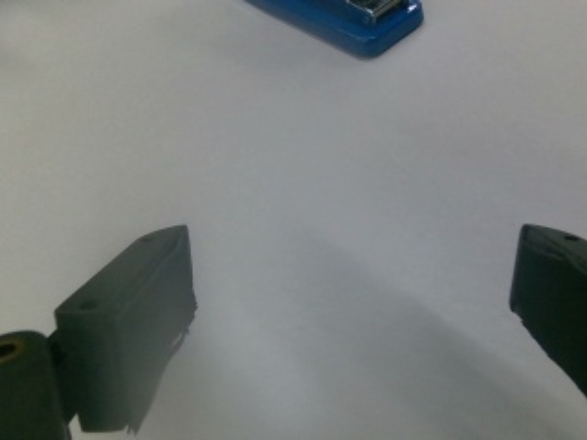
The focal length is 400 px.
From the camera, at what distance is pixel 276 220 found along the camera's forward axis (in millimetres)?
169

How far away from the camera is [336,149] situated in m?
0.183

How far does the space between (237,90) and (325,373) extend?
153 mm

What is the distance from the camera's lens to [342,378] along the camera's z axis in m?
0.132

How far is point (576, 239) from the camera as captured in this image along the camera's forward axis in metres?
0.081

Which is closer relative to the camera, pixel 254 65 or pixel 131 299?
pixel 131 299

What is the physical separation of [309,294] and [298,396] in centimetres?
3.6

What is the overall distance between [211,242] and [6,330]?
8.7cm

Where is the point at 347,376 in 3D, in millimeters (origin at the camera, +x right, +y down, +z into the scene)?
(18, 52, 132)

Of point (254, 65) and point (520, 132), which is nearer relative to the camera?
point (520, 132)

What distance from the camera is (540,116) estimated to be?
0.172m

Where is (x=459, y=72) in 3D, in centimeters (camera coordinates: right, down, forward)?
(8.3, -7.4, 19.4)

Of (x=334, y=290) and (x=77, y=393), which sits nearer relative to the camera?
(x=77, y=393)

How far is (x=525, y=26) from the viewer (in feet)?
0.668

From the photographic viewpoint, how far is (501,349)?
0.416ft

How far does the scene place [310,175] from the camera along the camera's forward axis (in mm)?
178

